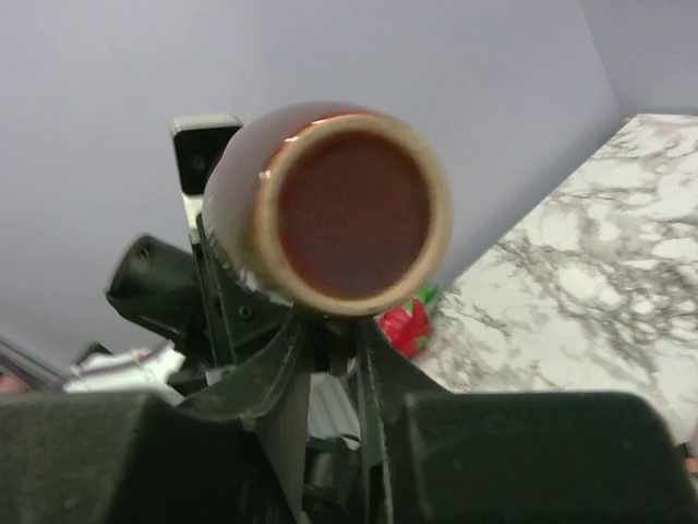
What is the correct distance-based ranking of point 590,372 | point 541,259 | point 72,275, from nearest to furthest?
point 590,372
point 72,275
point 541,259

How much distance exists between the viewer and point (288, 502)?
0.267ft

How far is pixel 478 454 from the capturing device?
0.03 m

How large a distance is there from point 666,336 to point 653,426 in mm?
571

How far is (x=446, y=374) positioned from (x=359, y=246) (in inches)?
23.75

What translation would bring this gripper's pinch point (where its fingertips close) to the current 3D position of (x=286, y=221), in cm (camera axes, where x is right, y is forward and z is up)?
(-0.8, -5.9, 2.9)

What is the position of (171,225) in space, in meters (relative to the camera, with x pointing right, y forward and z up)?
(-0.271, 0.642, 0.058)

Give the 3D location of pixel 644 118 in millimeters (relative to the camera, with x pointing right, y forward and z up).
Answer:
(530, 767, 264)

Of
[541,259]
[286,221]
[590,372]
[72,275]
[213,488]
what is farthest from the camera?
[541,259]

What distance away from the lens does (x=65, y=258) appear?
614 millimetres

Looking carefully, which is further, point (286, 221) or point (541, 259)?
point (541, 259)

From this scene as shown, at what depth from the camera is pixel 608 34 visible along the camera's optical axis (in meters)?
0.73

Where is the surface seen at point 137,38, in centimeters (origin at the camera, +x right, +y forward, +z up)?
(-27.8, 55.1, 29.3)

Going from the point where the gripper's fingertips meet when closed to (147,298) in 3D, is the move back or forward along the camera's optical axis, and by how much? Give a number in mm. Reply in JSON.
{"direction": "forward", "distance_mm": 130}

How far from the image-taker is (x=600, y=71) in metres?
0.78

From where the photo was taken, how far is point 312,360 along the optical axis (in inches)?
5.34

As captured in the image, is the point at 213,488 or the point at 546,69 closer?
the point at 213,488

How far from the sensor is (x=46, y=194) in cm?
57.9

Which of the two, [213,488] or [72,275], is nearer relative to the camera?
[213,488]

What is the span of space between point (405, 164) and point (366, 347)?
0.147 ft

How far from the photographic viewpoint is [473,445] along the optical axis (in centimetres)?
3.2

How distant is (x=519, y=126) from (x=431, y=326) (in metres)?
0.39

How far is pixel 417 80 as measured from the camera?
68.2 cm

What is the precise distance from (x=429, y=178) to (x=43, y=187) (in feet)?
2.15

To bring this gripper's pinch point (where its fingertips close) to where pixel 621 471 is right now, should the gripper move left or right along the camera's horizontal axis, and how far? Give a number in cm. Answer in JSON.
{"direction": "right", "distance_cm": 2.6}

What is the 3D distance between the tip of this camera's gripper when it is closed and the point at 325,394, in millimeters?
691

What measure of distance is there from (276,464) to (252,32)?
0.64 m
